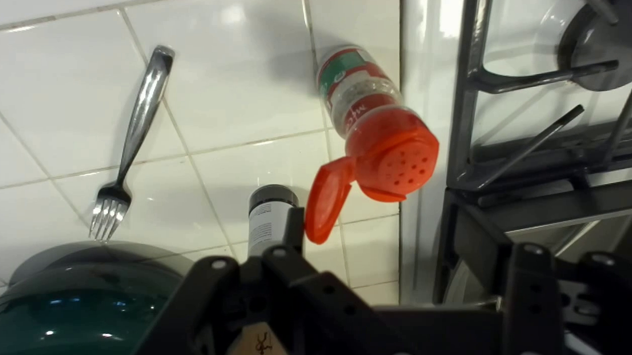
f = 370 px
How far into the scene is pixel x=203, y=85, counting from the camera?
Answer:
25.9 centimetres
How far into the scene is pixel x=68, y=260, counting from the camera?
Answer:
34.8 centimetres
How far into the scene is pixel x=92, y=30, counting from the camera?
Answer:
23.0 centimetres
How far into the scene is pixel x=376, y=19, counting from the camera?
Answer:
24.1 centimetres
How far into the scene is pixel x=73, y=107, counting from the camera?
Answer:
26.0 centimetres
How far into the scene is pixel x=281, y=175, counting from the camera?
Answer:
31.5 centimetres
